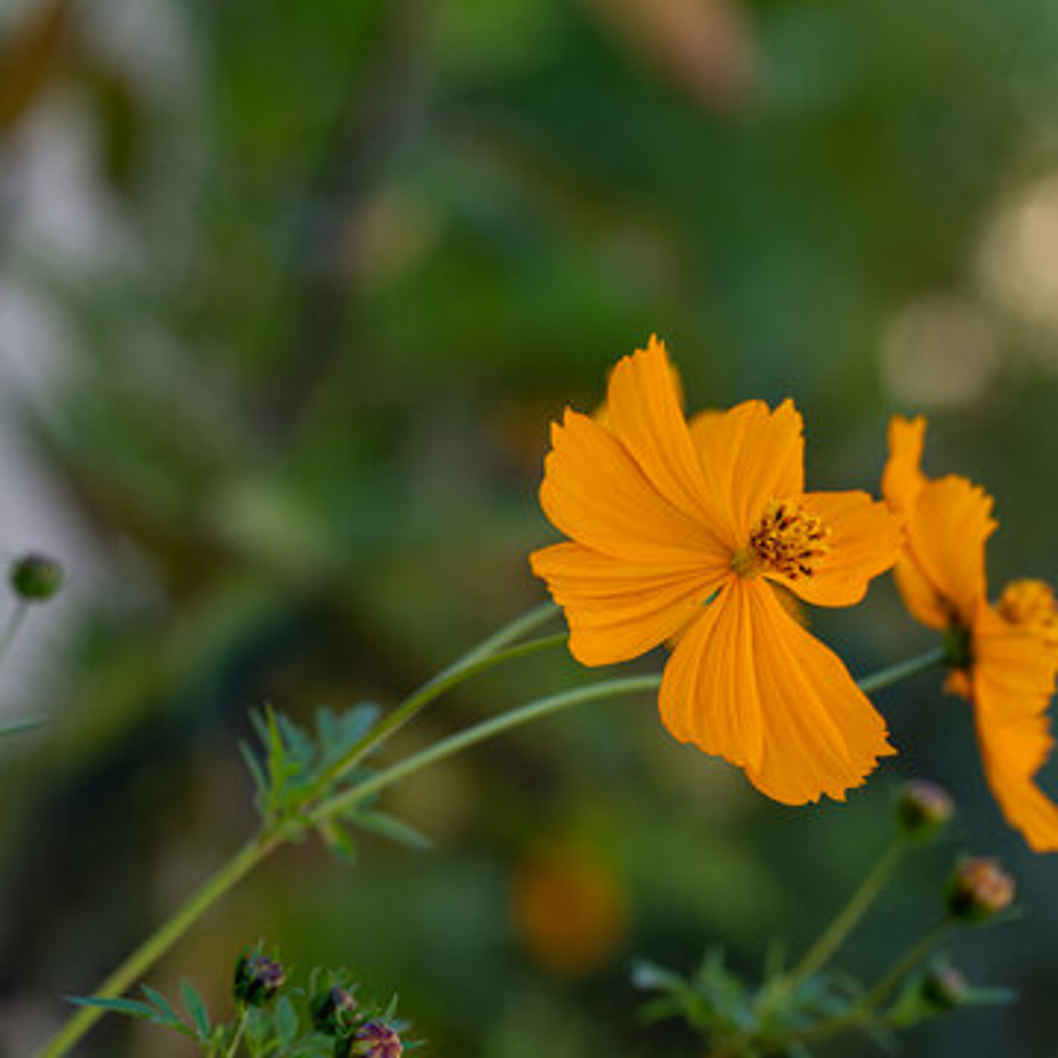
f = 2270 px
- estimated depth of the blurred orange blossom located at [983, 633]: 0.274 m
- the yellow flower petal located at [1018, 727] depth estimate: 0.273 m
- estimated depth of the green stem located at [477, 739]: 0.233 m
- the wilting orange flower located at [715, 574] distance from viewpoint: 0.256 m
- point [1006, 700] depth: 0.270 m
